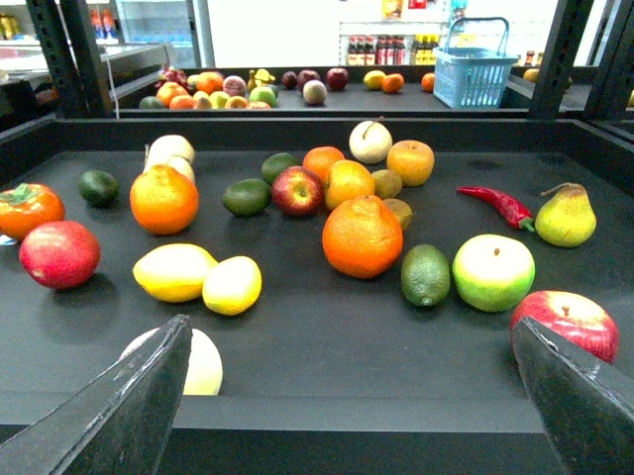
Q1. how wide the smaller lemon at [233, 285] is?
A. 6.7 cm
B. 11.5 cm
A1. A

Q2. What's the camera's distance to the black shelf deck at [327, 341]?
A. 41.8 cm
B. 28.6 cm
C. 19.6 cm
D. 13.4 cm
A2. A

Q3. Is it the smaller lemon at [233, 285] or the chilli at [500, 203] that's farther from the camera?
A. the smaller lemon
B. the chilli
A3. B

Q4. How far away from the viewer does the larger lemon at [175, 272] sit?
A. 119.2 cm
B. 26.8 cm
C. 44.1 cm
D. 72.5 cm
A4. C

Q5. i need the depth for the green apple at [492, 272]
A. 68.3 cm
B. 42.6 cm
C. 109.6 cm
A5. B

